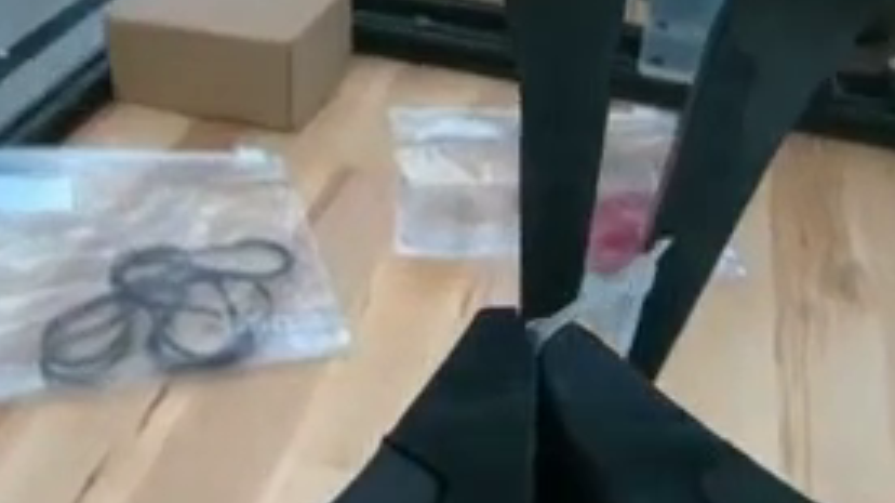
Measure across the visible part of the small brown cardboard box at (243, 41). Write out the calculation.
True span ≈ 13.4 cm
Opposite edges: (107, 18), (347, 60)
Span in pixels = √((347 - 107)² + (60 - 18)²) = 244 px
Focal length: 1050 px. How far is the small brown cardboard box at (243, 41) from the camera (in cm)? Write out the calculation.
Distance from the camera = focal length × true span / span in pixels = 1050 × 13.4 / 244 = 57.7 cm
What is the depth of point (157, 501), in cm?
35.7
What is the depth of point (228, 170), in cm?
53.0
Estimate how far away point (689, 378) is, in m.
0.427
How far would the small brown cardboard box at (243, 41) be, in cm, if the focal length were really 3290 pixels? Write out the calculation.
Distance from the camera = focal length × true span / span in pixels = 3290 × 13.4 / 244 = 180.7 cm
